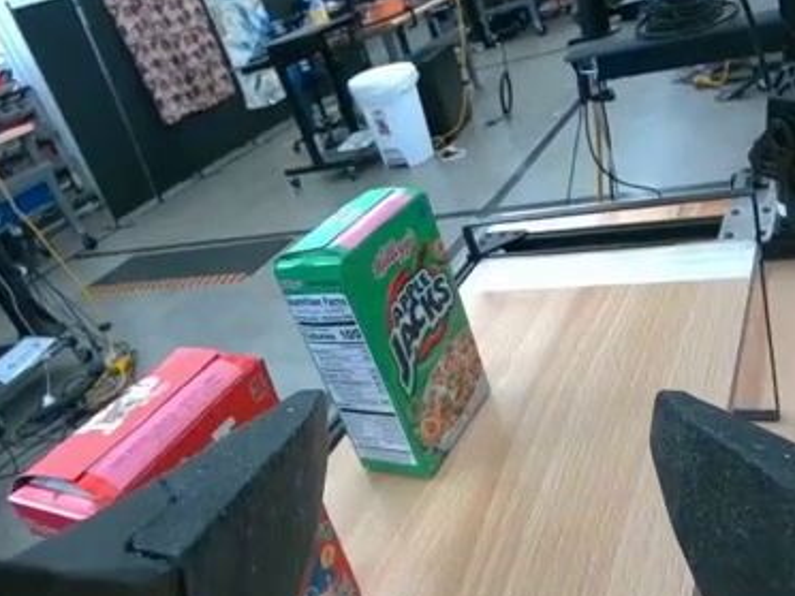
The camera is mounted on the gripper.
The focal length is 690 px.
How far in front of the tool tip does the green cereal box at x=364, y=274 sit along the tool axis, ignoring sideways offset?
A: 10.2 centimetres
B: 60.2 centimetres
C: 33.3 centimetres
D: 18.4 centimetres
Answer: D
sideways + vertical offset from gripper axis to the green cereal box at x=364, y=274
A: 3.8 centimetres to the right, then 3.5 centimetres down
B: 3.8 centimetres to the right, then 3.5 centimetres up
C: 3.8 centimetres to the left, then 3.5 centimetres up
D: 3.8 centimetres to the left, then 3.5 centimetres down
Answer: D
